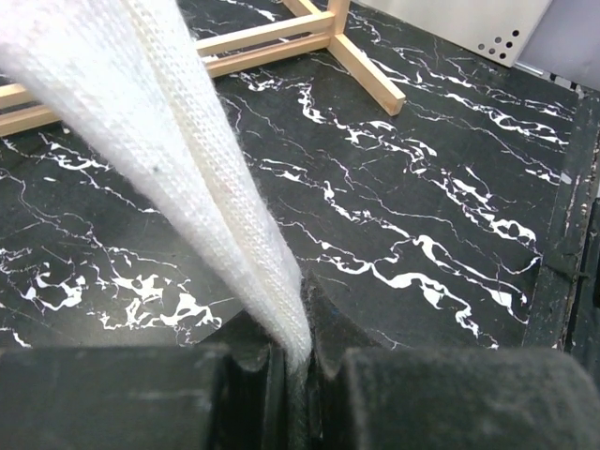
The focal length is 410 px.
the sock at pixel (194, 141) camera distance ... 7.2 centimetres
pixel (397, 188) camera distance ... 39.3 centimetres
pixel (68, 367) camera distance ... 3.2 centimetres
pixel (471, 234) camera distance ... 37.2 centimetres
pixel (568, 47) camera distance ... 55.0 centimetres
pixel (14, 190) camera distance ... 34.1 centimetres
